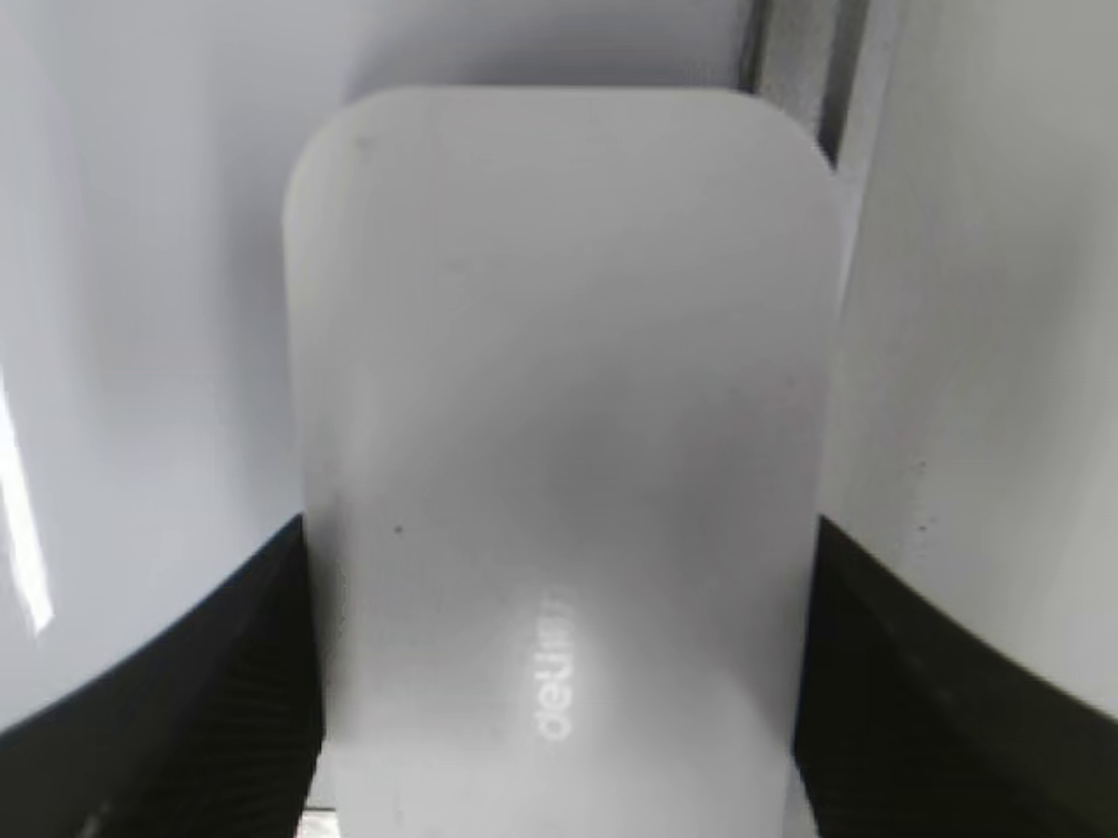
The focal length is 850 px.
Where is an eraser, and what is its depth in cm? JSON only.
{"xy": [559, 472], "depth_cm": 9.8}
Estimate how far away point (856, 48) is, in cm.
11.5
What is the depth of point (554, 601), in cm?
10.2
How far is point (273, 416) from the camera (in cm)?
13.5
